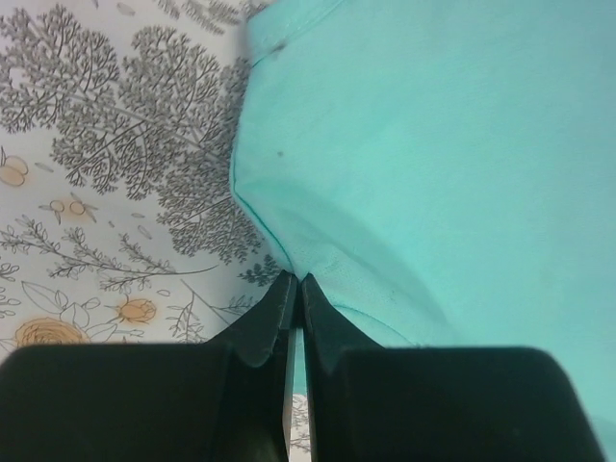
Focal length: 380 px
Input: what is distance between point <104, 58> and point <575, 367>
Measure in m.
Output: 0.348 m.
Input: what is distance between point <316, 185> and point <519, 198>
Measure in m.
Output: 0.116 m.
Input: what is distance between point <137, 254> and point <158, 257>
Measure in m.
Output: 0.011 m.
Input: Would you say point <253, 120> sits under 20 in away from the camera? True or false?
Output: True.
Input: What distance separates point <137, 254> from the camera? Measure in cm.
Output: 20.0 cm.
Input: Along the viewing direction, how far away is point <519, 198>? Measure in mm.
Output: 209 mm.
